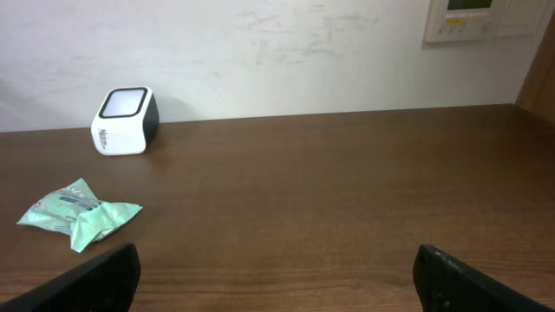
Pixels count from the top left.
- depth reading for the spot at <153, 126>: 21.9 in
- direct distance the spot at <524, 24>–the spot at <42, 114>: 40.3 in
- range to the spot at <322, 182>: 16.2 in
- the spot at <47, 205> ↔ the spot at <353, 165> distance: 16.4 in
- the spot at <524, 24> vs the spot at <47, 205> farther: the spot at <524, 24>
- the spot at <353, 165> z distance from camera: 17.6 in
- measured depth of the spot at <168, 239>: 12.9 in
